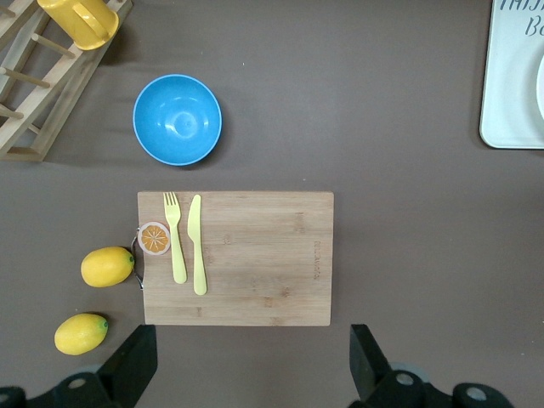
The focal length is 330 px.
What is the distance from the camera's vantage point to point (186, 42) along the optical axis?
0.529 m

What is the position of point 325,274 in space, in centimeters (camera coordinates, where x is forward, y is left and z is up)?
(56.5, -8.6, -11.5)

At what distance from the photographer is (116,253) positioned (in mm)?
535

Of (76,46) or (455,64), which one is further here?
(455,64)

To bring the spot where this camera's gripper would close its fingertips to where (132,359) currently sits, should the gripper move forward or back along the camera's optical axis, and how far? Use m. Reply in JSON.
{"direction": "back", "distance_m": 0.039}

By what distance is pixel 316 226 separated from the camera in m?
0.554

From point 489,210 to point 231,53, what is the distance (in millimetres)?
510

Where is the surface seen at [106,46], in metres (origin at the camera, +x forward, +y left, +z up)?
(0.521, 0.268, 0.258)

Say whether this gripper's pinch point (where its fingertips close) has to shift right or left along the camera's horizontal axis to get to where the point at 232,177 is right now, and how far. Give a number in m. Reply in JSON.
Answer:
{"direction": "left", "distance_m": 0.061}

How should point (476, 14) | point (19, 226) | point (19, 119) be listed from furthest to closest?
point (19, 226)
point (476, 14)
point (19, 119)

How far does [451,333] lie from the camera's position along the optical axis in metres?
0.594

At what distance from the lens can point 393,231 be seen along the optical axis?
22.42 inches

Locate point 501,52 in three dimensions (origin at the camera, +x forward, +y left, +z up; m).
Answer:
(0.530, -0.368, 0.252)

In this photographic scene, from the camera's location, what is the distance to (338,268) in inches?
22.75

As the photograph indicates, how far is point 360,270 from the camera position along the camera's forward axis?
1.898 ft

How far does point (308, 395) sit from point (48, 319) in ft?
1.630

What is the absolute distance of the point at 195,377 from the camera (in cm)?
60.7

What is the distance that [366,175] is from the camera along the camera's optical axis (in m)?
0.557

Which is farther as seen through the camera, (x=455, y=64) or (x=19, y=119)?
(x=455, y=64)

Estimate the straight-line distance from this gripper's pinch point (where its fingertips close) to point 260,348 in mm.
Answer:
476

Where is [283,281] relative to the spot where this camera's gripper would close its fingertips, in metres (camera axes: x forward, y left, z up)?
(0.403, -0.025, -0.065)

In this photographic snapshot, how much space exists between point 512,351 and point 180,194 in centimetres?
66.0

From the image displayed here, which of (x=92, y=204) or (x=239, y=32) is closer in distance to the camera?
(x=239, y=32)

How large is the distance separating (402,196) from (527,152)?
22.2 cm

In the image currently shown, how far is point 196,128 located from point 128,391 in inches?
18.26

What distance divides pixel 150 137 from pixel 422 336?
1.912 ft

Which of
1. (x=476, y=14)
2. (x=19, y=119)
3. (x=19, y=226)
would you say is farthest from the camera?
(x=19, y=226)
